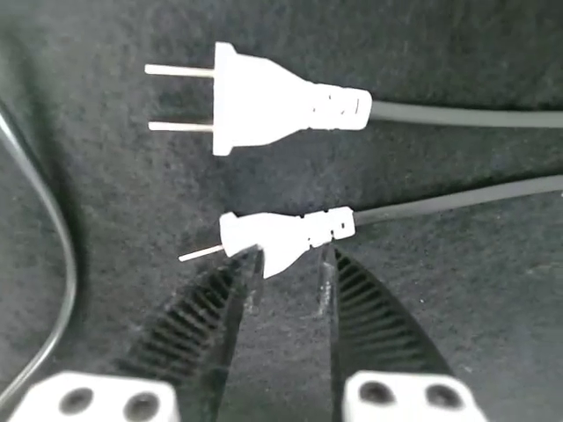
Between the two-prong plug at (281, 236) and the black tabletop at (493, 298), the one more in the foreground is the two-prong plug.
